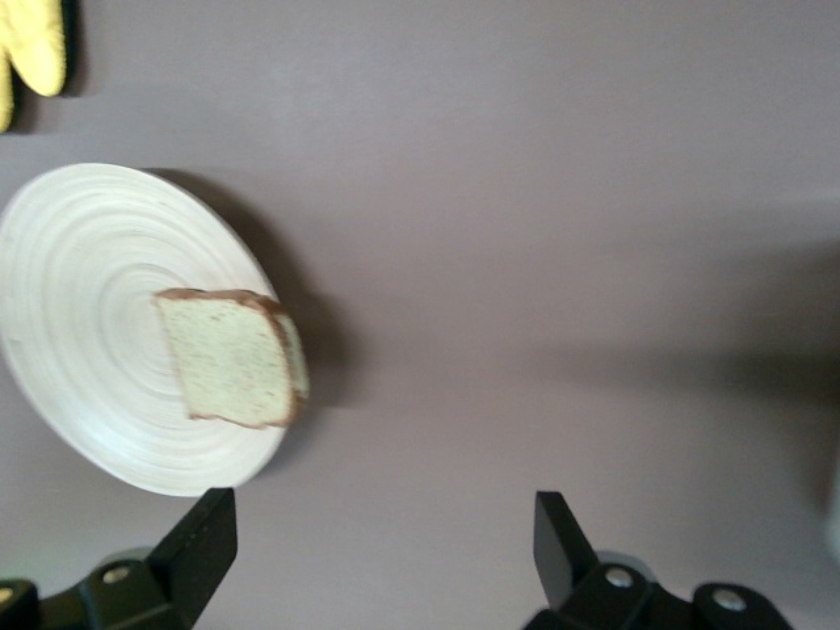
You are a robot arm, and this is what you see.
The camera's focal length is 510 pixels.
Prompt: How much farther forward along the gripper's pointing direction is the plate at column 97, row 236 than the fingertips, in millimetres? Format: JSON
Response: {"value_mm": 281}

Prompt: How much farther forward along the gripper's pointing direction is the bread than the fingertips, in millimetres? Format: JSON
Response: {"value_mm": 231}

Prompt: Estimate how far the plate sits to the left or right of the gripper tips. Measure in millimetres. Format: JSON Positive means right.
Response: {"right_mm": -264}

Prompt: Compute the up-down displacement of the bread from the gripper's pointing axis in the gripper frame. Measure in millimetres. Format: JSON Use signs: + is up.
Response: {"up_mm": 14}

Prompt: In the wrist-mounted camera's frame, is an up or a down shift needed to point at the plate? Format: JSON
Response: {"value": "up"}

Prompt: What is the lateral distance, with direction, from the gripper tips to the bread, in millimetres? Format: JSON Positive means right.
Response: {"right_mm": -133}

